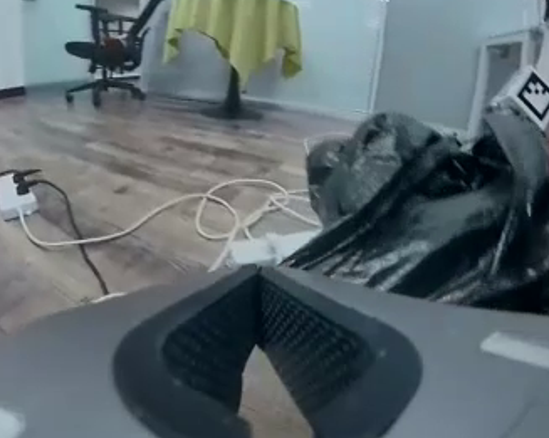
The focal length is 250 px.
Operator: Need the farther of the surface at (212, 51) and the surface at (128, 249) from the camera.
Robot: The farther one is the surface at (212, 51).
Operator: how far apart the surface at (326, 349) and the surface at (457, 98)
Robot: It comes to 2.24m.
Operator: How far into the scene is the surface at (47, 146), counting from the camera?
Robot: The surface at (47, 146) sits about 0.81m away.
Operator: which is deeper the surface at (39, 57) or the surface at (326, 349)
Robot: The surface at (39, 57) is further.
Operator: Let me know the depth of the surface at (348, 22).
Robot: 1.49m, roughly.
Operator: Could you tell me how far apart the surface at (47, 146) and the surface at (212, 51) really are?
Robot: About 1.66m, straight-line.
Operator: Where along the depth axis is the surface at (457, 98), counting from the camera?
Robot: Maybe 1.58m.
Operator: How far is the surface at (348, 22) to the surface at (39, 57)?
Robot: 3.04m or so.
